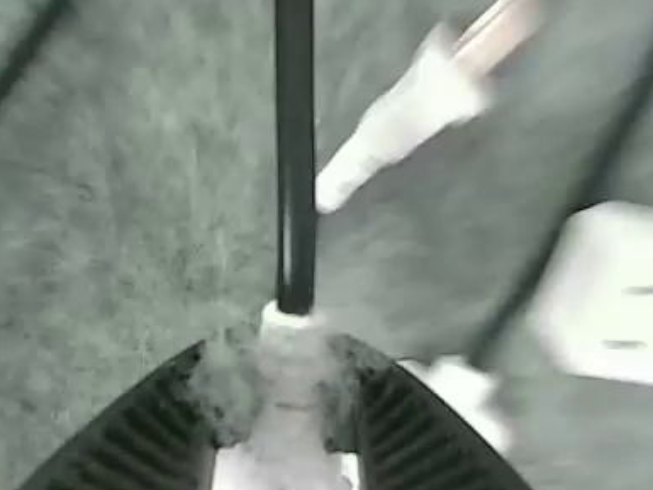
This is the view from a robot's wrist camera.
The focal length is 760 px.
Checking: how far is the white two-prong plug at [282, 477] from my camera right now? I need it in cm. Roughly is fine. 12 centimeters
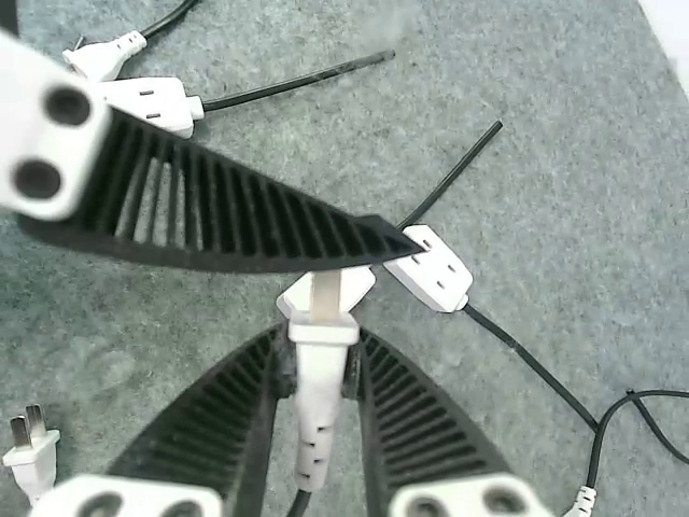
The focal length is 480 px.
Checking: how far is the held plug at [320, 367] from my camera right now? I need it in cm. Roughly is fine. 12 centimeters
